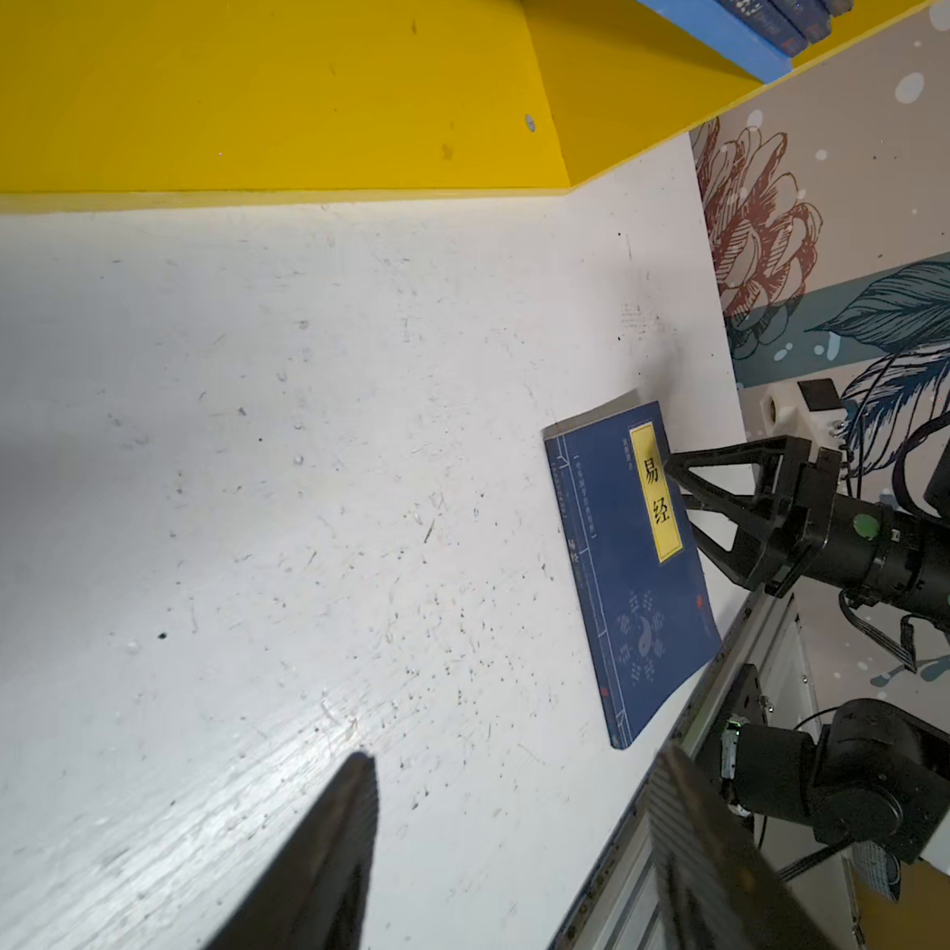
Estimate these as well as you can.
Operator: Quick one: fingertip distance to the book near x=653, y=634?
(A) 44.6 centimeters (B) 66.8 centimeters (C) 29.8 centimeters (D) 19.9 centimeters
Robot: (C) 29.8 centimeters
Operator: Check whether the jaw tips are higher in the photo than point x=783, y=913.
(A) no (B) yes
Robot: (B) yes
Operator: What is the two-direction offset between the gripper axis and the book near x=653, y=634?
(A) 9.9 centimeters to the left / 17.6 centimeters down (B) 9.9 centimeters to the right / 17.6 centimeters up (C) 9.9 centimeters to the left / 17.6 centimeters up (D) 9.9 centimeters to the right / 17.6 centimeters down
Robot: (D) 9.9 centimeters to the right / 17.6 centimeters down
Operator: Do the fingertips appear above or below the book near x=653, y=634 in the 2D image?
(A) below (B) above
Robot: (A) below
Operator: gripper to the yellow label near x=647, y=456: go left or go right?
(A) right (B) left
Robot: (A) right
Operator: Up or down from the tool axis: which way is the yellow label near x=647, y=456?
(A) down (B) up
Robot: (A) down
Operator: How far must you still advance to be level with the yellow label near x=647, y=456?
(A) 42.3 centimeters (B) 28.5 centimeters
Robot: (B) 28.5 centimeters
